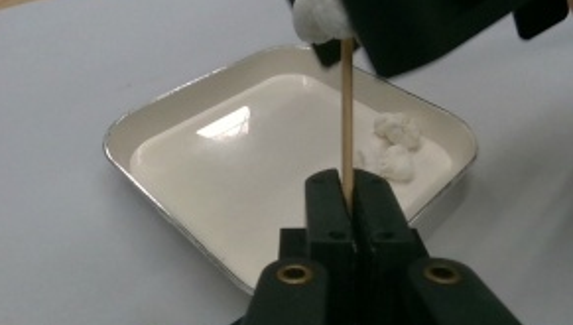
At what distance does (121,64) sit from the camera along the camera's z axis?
0.30 metres

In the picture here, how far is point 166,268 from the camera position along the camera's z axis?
17.9 centimetres

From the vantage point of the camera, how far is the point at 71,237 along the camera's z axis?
19.1 cm

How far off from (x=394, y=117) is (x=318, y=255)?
0.17 m

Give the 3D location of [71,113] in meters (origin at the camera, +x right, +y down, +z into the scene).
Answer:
(-0.129, -0.029, 0.260)

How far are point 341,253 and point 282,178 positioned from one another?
13.9 cm

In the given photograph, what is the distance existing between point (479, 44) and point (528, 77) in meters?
0.05

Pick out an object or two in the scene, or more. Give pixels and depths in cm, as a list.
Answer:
- tray (168, 123): 24.4 cm

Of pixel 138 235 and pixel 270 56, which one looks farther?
pixel 270 56

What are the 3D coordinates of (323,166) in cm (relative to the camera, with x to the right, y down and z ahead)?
(2.0, 0.2, 22.4)

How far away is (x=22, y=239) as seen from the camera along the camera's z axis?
0.19 metres

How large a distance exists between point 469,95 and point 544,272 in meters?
0.14

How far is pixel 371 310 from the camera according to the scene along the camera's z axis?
0.08 meters

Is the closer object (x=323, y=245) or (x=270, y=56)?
(x=323, y=245)

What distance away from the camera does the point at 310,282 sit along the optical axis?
6.9 cm

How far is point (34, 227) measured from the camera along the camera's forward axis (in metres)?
0.20

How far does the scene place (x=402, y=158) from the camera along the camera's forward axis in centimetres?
21.6

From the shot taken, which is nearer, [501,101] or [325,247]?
[325,247]
